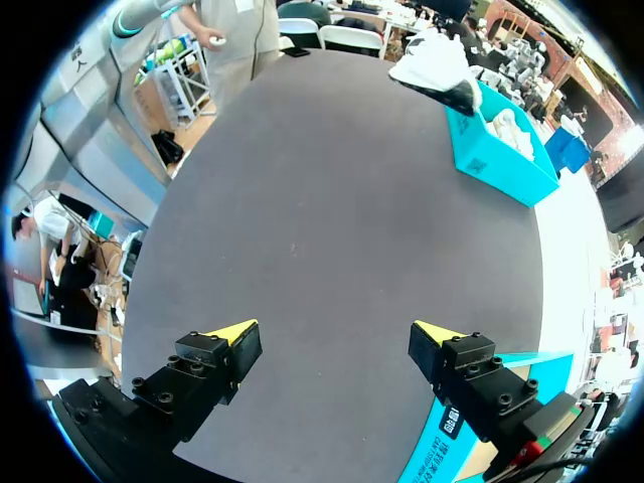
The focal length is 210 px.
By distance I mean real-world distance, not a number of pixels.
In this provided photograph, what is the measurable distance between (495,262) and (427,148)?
31.0 cm

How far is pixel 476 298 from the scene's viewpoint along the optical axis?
0.337 m

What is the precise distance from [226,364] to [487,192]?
1.904 feet

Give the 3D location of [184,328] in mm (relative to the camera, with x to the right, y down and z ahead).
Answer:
(-267, 143, 283)

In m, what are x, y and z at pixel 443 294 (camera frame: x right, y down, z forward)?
(0.190, 0.083, 0.336)

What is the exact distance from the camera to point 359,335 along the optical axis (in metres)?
0.308

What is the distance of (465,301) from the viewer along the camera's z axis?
13.16 inches

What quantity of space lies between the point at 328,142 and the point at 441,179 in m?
0.262

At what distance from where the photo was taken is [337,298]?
324mm

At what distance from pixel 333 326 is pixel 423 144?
0.453 m

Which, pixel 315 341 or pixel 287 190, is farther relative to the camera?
pixel 287 190

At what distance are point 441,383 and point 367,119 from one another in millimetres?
544

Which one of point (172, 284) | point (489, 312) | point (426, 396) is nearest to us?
point (426, 396)

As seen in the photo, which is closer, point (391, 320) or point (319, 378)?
point (319, 378)

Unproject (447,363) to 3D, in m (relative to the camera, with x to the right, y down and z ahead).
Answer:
(0.044, 0.046, 0.067)

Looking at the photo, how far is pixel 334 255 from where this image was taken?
34.5 centimetres

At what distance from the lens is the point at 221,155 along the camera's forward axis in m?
0.397

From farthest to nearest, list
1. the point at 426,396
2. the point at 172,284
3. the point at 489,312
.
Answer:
the point at 489,312 > the point at 172,284 > the point at 426,396

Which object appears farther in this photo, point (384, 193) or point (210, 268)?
point (384, 193)

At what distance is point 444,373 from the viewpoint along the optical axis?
67 millimetres

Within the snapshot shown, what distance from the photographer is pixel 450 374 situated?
0.062 meters

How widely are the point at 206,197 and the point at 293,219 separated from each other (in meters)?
0.194

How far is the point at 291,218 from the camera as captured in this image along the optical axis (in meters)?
0.359
